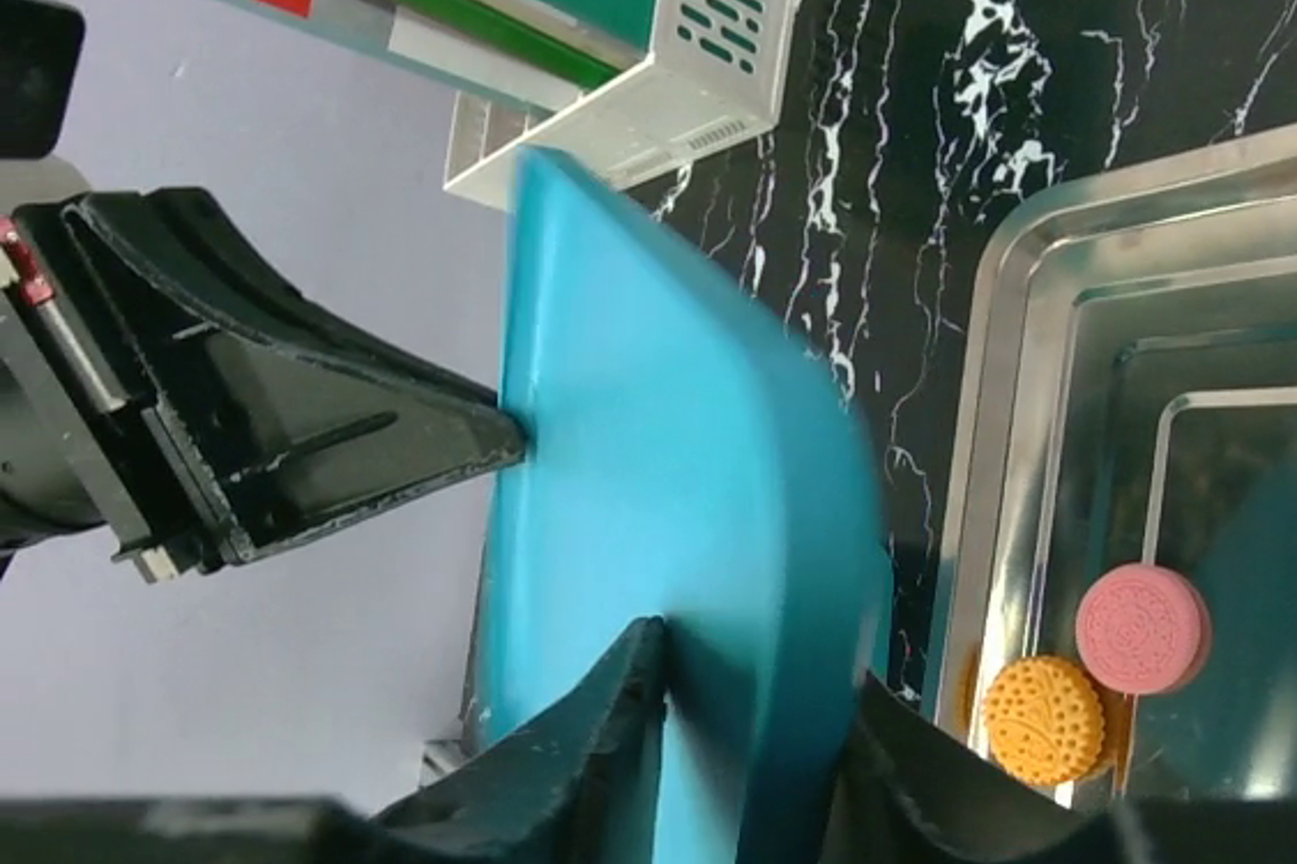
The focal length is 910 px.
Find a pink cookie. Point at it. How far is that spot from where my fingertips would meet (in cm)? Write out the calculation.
Where the fingertips would meet: pixel (735, 646), depth: about 14.9 cm
Pink cookie: pixel (1143, 632), depth: about 31.1 cm
Ahead = object depth - fingertip depth = 31.1 - 14.9 = 16.2 cm
Right of the fingertips: about 13.9 cm
Down from the fingertips: about 1.7 cm
Total distance = sqrt(ahead^2 + right^2 + down^2) = sqrt(16.2^2 + 13.9^2 + 1.7^2) = 21.4 cm
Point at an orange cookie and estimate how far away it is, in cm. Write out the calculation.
Position in the image: (1042, 703)
Edges: (987, 721), (1104, 721)
Size in the image = 1104 - 987 = 117 px
Physical size: about 4.5 cm
Depth = focal length * physical size / size in the image = 910 * 4.5 / 117 = 35.0 cm
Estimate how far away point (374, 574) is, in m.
0.81
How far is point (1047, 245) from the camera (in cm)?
36.7
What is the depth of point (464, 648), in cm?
86.4
